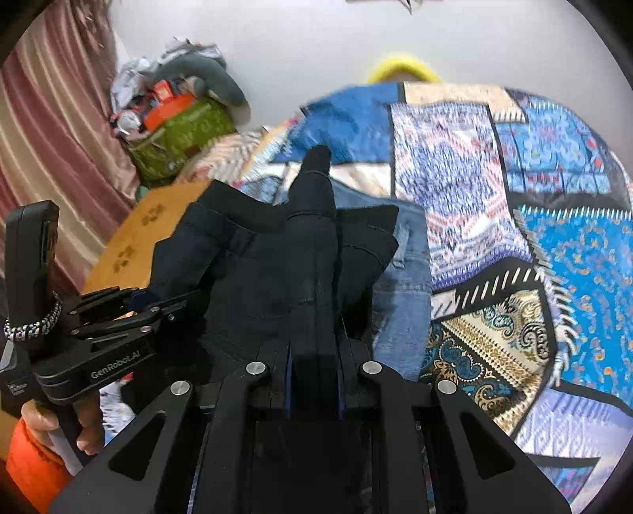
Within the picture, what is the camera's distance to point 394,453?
4.1 cm

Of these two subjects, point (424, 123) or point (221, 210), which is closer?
point (221, 210)

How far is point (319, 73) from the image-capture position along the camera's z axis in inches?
36.33

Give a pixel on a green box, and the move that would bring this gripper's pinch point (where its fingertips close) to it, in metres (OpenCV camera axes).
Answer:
(178,127), offset (-0.651, -0.708, 0.820)

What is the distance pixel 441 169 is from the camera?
0.267 m

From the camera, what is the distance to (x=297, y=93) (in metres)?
1.056

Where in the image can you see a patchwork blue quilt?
(534, 206)

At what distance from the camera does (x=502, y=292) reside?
0.420 feet

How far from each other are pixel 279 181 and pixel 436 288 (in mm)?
242

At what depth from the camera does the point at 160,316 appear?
0.132 meters

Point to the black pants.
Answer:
(277, 269)

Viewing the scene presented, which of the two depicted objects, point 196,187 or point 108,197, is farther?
point 108,197

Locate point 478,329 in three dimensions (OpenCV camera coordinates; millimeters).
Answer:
(113, 44, 131)

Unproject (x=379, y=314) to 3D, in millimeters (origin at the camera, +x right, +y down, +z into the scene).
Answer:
(57, 43, 193)

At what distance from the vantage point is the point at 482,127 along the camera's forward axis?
0.817ft

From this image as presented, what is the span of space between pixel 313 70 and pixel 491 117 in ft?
3.325

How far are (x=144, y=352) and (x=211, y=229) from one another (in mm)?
99

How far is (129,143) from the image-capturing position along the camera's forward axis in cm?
107.7

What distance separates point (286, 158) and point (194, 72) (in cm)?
111.9

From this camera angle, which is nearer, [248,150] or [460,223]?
[460,223]
